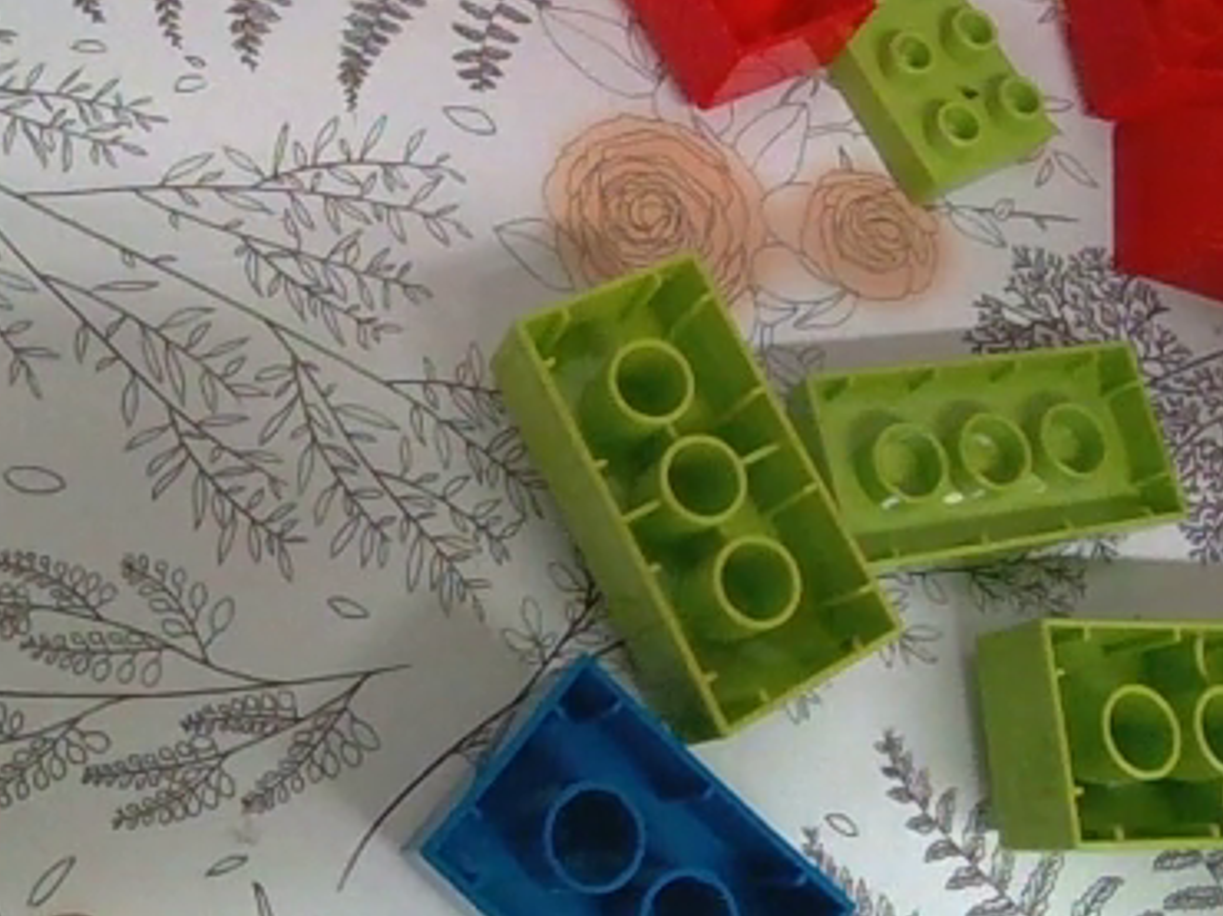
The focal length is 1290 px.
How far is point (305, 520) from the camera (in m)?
0.188
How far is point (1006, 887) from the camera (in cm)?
19.4
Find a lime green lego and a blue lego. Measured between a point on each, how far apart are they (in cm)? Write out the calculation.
Lime green lego: at (738, 590), depth ~ 18.7 cm
Blue lego: at (599, 844), depth ~ 16.5 cm
Difference across the image ~ 3.4 cm
Depth difference = 18.7 - 16.5 = 2.2 cm
Total distance = sqrt(difference across the image**2 + depth difference**2) = sqrt(3.4**2 + 2.2**2) = 4.0 cm
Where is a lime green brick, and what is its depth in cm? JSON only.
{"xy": [930, 84], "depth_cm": 24.1}
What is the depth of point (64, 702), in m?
0.170
